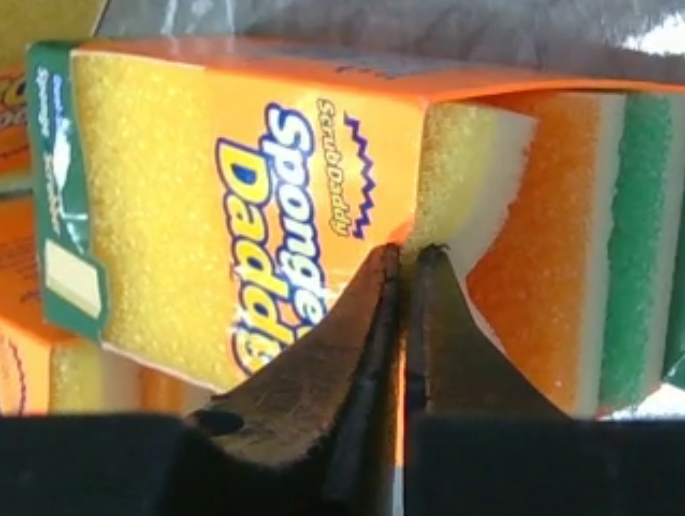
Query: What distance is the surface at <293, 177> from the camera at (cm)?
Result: 15.7cm
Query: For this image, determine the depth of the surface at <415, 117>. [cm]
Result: 13.6cm
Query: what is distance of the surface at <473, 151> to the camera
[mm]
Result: 142mm
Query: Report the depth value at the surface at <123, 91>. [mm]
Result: 183mm
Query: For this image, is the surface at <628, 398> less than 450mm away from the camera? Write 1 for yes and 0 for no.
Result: 1
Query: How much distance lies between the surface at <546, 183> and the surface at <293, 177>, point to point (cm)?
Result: 4.7cm
